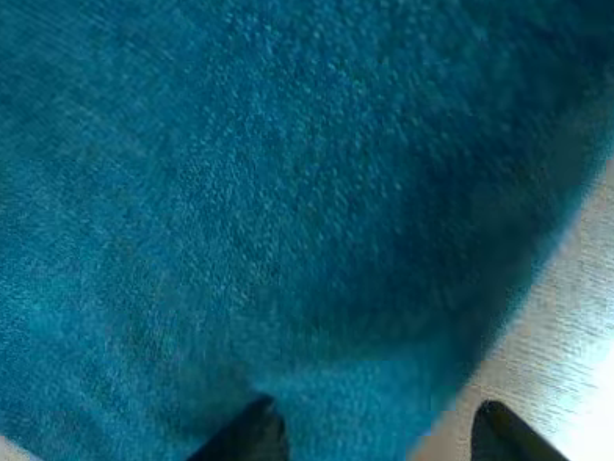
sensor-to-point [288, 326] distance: 14.0 cm
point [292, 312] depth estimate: 13.8 cm
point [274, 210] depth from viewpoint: 12.7 cm
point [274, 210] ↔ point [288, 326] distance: 3.4 cm
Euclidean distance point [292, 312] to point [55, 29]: 8.8 cm
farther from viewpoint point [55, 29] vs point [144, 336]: point [144, 336]
